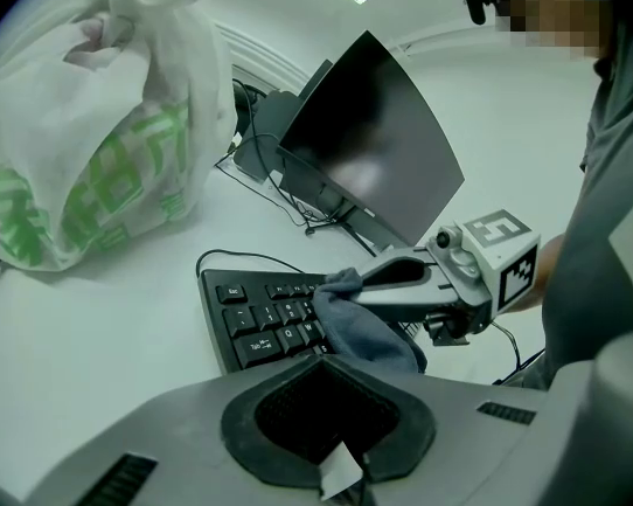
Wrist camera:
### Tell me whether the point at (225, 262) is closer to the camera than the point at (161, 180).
nope

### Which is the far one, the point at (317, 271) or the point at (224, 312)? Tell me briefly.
Looks like the point at (317, 271).

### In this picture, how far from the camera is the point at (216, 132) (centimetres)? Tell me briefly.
About 13.3 centimetres.

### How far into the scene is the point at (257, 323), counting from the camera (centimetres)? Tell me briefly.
Roughly 10.3 centimetres from the viewpoint.

